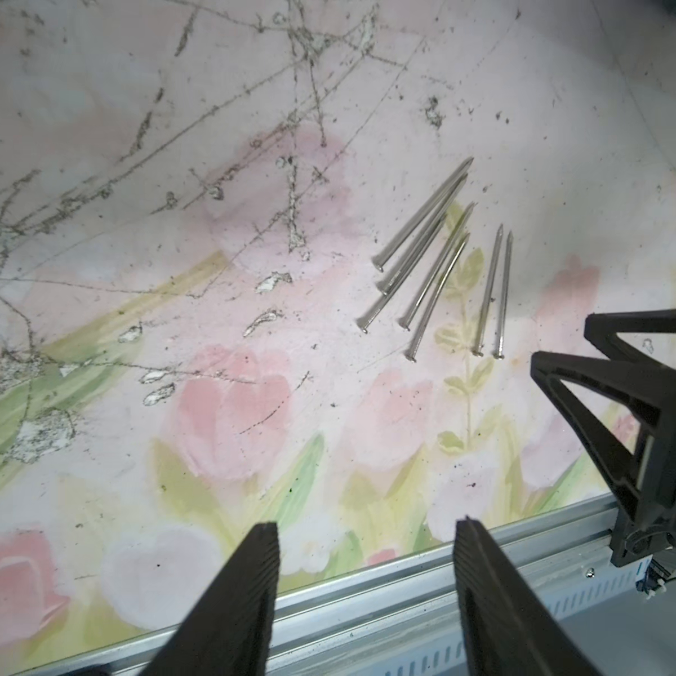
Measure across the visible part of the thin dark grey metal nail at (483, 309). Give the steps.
Physical size: about 7.4 cm
Opposite edges: (476, 355), (498, 229)
Size in pixels = sqrt((498 - 476)^2 + (355 - 229)^2) = 128 px
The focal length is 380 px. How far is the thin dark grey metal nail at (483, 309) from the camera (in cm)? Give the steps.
Depth = focal length * physical size / size in pixels = 380 * 7.4 / 128 = 22.0 cm
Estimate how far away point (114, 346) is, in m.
0.168
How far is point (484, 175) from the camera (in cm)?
20.8
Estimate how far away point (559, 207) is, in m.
0.233
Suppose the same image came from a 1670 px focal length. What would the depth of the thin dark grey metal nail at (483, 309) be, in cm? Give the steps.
Depth = focal length * physical size / size in pixels = 1670 * 7.4 / 128 = 96.5 cm
